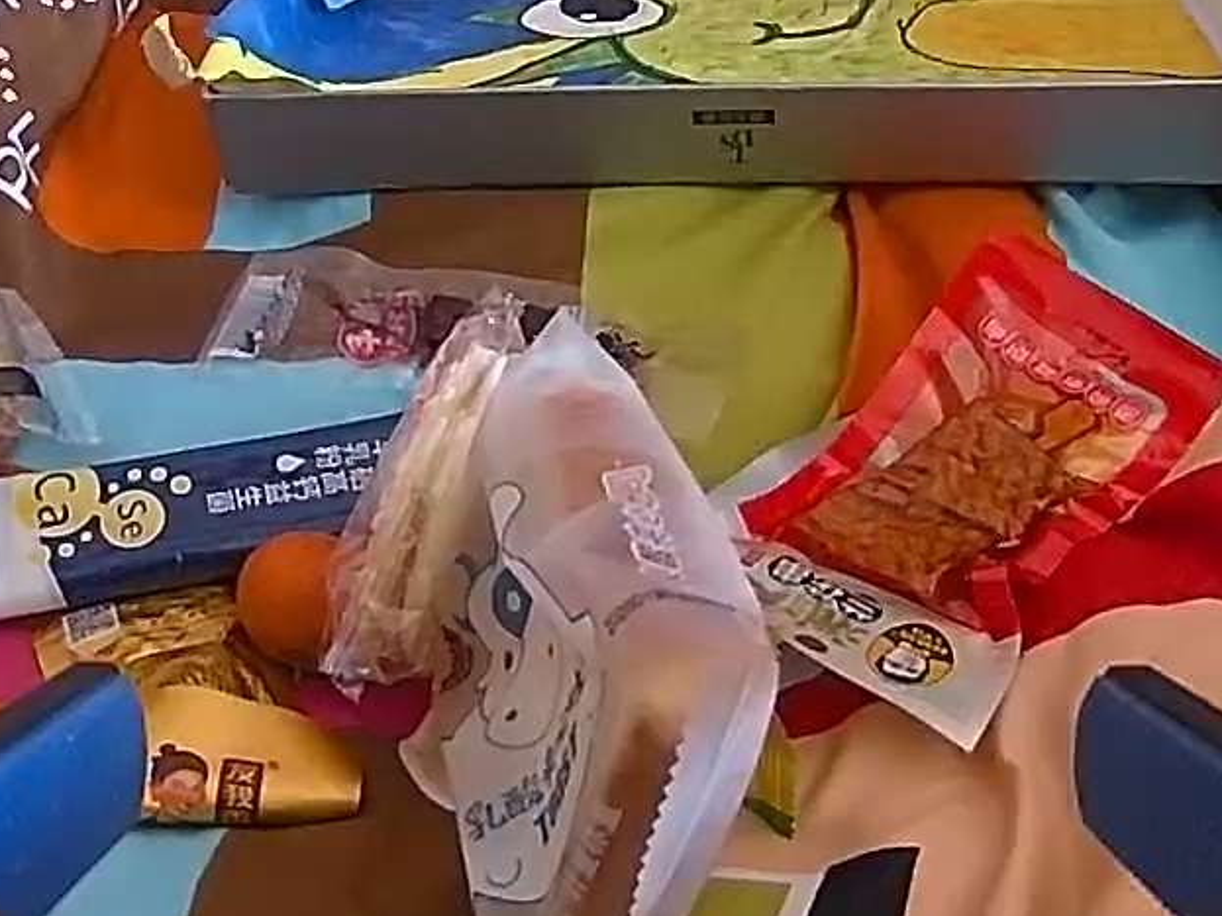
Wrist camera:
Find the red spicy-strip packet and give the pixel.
(991, 438)
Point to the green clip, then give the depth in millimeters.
not in view
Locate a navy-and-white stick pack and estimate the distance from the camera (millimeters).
(128, 526), 346 millimeters
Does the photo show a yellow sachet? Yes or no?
yes
